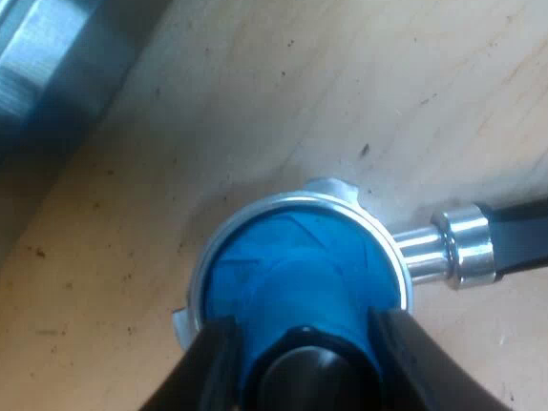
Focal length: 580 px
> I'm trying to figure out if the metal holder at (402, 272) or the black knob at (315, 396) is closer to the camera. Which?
Going with the black knob.
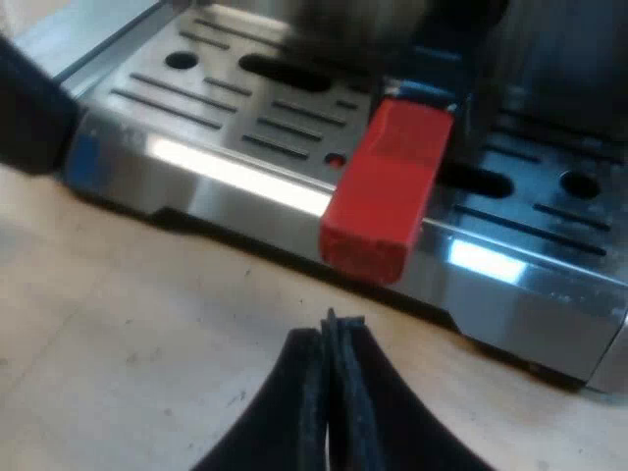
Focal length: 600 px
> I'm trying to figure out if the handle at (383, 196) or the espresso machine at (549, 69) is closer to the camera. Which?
Going with the handle.
